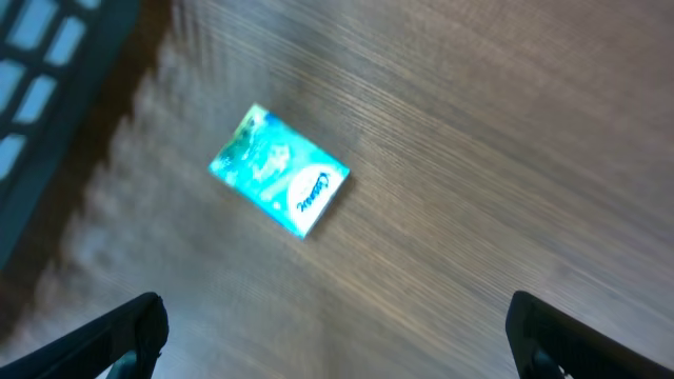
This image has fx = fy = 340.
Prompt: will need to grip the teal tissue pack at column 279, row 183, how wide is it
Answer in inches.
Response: roughly 2.0 in

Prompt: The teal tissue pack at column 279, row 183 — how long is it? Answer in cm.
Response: roughly 7.2 cm

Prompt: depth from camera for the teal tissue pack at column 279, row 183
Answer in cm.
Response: roughly 20.9 cm

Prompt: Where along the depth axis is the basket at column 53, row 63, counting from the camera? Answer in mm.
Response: roughly 187 mm

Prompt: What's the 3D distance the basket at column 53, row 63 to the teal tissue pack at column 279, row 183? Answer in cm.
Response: roughly 14.1 cm

